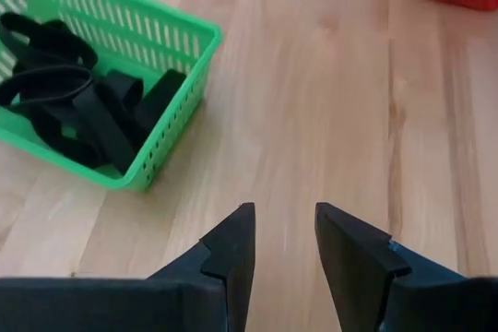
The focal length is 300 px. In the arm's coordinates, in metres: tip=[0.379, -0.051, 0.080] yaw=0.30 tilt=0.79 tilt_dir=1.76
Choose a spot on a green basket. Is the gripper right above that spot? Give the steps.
Green basket: pixel (148, 40)
Spot straight below the gripper: (259, 256)
Offset right in the image ≈ -0.080 m
Offset up in the image ≈ 0.135 m
Image right, in the arm's axes = (cos(yaw), sin(yaw)) = (cos(0.30), sin(0.30)) = (0.955, 0.296)
Image up, in the arm's axes = (-sin(yaw), cos(yaw)) = (-0.296, 0.955)
Move = offset right × image right + offset up × image up = -0.080 × (0.955, 0.296) + 0.135 × (-0.296, 0.955) = (-0.116, 0.105) m
Target = tip + move = (0.379, -0.051) + (-0.116, 0.105) = (0.263, 0.054) m
Distance to move = √((-0.116)² + 0.105²) = 0.156 m
Lined up (within 0.02 m)? 0.156 ≥ 0.02, so no
